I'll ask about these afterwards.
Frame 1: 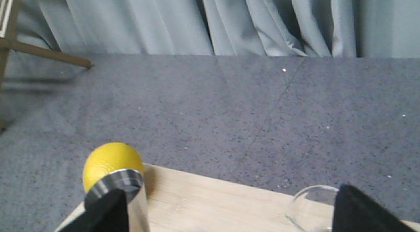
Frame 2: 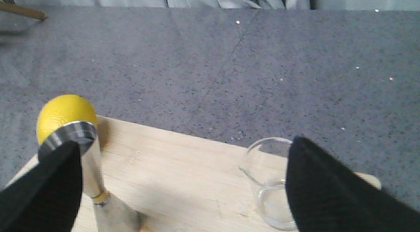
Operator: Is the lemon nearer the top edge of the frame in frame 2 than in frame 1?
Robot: Yes.
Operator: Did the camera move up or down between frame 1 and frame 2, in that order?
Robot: Down.
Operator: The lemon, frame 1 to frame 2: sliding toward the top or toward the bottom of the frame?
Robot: Toward the top.
